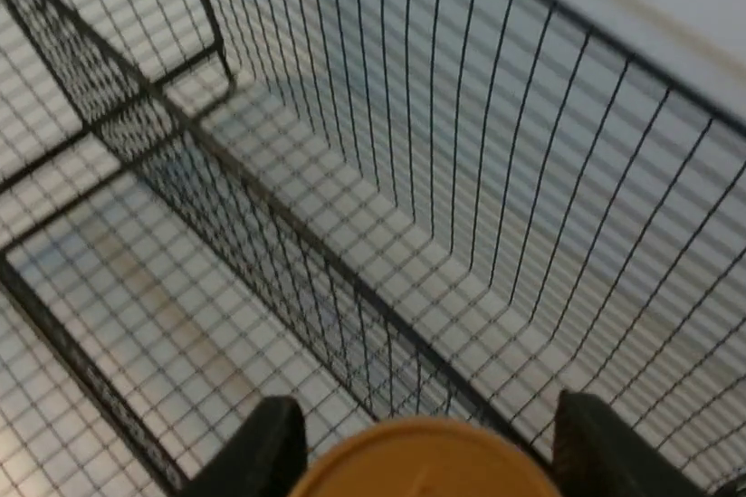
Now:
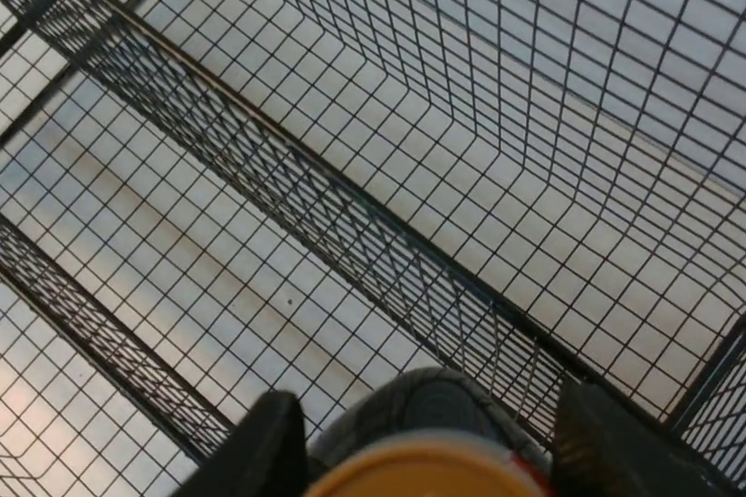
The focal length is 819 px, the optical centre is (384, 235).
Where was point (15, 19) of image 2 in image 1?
[80, 123]
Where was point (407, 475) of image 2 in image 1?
moved
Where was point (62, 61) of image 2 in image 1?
[116, 165]
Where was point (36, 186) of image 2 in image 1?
[72, 273]
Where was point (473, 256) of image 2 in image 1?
hidden
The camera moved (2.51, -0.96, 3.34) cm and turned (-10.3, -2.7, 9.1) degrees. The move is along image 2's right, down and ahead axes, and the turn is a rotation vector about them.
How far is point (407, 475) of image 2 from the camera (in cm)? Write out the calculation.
Match in image 1: it moved, so can't triangulate
Estimated depth ~ 8.2 cm
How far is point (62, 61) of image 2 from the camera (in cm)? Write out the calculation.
Match in image 1: (116, 165)
Lens distortion: small
Corrected for the turn = (116, 165) rotated by (10.3, 2.7, -9.1) degrees = (132, 57)
Shift in x = 132 - 62 = 70 px
Pixels from centre = 132 - 384 = -252 px
Depth = (focal length * move right - pixels from centre * move ahead) / shift = (819 * 2.51 - (-252) * 3.34) / 70 = (2055.69 - (-841.68)) / 70 = 2897.37 / 70 = 41.4 cm
